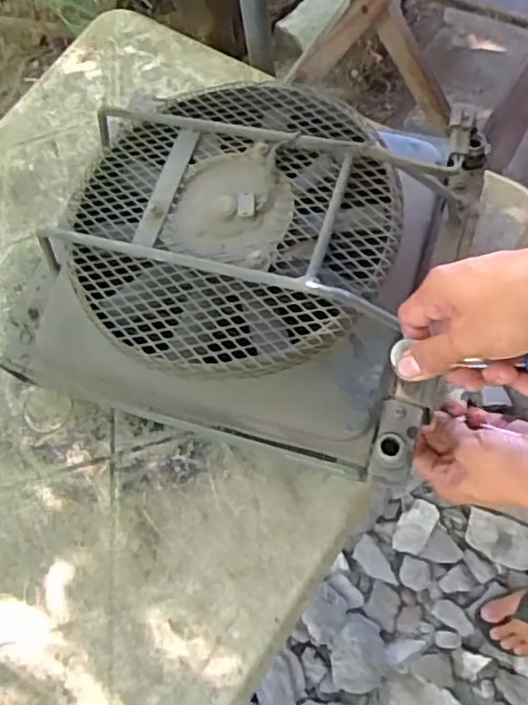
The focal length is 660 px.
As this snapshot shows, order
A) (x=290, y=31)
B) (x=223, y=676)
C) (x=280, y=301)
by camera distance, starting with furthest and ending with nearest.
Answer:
(x=290, y=31) > (x=223, y=676) > (x=280, y=301)

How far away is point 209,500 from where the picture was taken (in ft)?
1.973

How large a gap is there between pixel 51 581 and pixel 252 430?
23.6cm

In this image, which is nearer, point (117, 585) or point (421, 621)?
point (117, 585)

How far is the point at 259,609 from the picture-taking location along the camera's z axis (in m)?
0.563

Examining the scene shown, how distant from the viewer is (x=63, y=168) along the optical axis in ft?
2.483

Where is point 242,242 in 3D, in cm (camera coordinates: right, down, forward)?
(-1.7, -8.5, 51.1)

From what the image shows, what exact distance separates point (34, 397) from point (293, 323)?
312 millimetres

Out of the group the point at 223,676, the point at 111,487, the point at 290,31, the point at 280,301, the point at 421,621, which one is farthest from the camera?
the point at 290,31

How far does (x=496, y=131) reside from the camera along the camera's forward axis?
1.250 metres

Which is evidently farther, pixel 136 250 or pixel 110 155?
pixel 110 155

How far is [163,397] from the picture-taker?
1.784 feet

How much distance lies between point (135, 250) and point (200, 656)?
0.335 m

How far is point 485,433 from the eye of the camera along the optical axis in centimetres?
53.0

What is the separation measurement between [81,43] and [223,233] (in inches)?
18.25

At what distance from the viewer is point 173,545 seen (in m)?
0.592

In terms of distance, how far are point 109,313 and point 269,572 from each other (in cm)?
25.6

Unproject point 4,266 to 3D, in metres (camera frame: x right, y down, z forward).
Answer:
(-0.283, -0.093, 0.721)

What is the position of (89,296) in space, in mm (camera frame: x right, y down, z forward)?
(-137, -44, 520)

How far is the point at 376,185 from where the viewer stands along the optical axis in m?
0.516

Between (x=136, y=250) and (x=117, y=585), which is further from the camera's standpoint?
(x=117, y=585)

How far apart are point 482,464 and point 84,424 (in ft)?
1.197

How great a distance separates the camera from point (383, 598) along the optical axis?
48.24 inches
